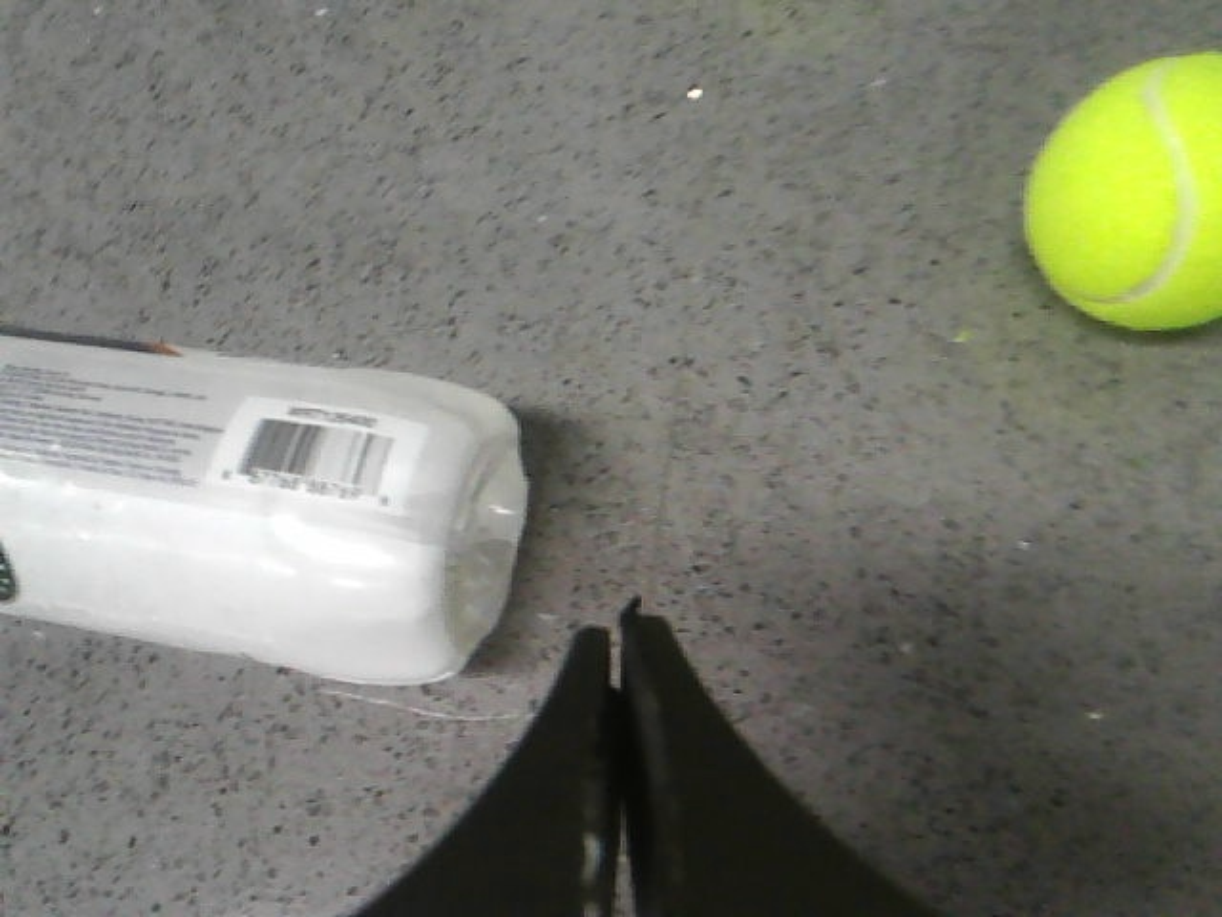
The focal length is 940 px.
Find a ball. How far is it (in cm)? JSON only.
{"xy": [1121, 205], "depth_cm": 22.4}
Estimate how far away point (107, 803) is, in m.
0.25
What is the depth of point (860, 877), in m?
0.06
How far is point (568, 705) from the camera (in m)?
0.09
